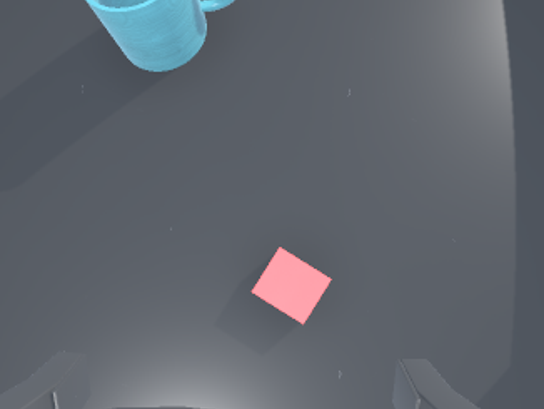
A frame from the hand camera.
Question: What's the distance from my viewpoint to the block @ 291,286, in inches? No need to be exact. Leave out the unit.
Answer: 15

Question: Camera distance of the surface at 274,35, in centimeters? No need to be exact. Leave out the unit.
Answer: 44

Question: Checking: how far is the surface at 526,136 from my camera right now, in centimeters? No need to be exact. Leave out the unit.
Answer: 42

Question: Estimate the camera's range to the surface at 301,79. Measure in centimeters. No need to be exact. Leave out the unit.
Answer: 43

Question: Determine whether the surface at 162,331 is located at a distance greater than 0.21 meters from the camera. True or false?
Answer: true

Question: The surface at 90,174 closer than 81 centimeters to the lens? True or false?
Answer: true

